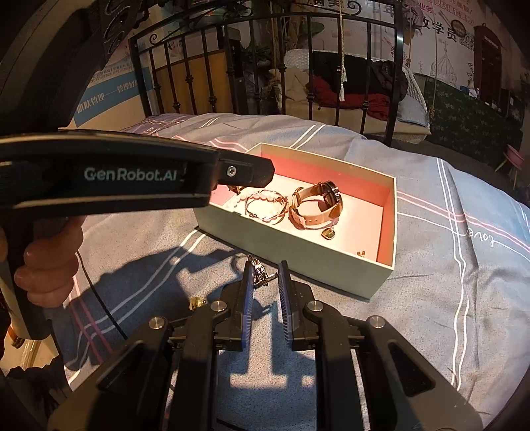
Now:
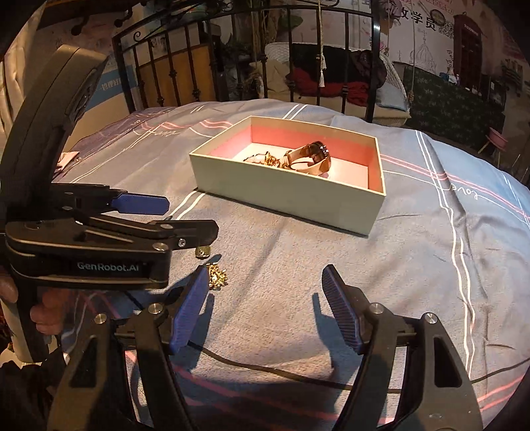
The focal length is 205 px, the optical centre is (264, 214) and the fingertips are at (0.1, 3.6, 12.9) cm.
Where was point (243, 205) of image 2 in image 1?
[242, 254]
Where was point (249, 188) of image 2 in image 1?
[250, 240]
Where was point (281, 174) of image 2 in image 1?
[283, 235]
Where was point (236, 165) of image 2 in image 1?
[236, 217]
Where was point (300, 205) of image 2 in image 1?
[301, 265]
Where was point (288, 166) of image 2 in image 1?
[295, 210]
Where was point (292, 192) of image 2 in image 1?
[294, 253]
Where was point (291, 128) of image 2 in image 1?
[303, 160]
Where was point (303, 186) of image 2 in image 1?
[305, 250]
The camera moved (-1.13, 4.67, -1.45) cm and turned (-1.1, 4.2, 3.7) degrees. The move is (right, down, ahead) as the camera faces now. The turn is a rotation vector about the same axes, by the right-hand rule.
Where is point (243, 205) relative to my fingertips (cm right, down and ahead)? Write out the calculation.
Same point in image 1: (242, 254)
Lens distortion: small
Without the rotation = (242, 254) rotated by (1.1, -4.2, -3.7) degrees = (229, 252)
Disparity in y = 252 - 205 = 47 px
Pixels from centre = 252 - 214 = 38 px
Depth = (focal length · move down - pixels from centre · move ahead) / disparity = (205 · 4.67 - 38 · (-1.45)) / 47 = (957.35 - (-55.1)) / 47 = 1012.45 / 47 = 21.5 cm
Right of the camera = (x - centre x) · depth / focal length = (243 - 264) · 21.5 / 205 = -2.2 cm
Down from the camera = (y - centre y) · depth / focal length = (205 - 214) · 21.5 / 205 = -0.9 cm
Offset = (right, down, depth) - fingertips = (-2.2, -0.9, 21.5) - (0.1, 3.6, 12.9) = (-2.3, -4.5, 8.6) cm
Is that point where the fingertips would close? no
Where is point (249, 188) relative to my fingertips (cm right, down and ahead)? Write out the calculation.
Same point in image 1: (250, 240)
Lens distortion: small
Without the rotation = (250, 240) rotated by (1.1, -4.2, -3.7) degrees = (236, 238)
Disparity in y = 238 - 188 = 50 px
Pixels from centre = 238 - 214 = 24 px
Depth = (focal length · move down - pixels from centre · move ahead) / disparity = (205 · 4.67 - 24 · (-1.45)) / 50 = (957.35 - (-34.8)) / 50 = 992.15 / 50 = 19.8 cm
Right of the camera = (x - centre x) · depth / focal length = (249 - 264) · 19.8 / 205 = -1.4 cm
Down from the camera = (y - centre y) · depth / focal length = (188 - 214) · 19.8 / 205 = -2.5 cm
Offset = (right, down, depth) - fingertips = (-1.4, -2.5, 19.8) - (0.1, 3.6, 12.9) = (-1.5, -6.1, 6.9) cm
Is that point where the fingertips would close? no
